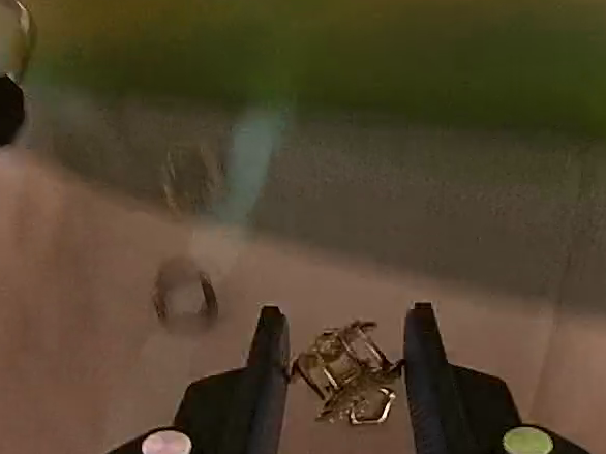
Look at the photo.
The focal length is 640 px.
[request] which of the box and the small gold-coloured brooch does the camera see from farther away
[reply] the box
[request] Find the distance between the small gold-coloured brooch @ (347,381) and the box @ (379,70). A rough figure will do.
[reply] approximately 0.09 meters
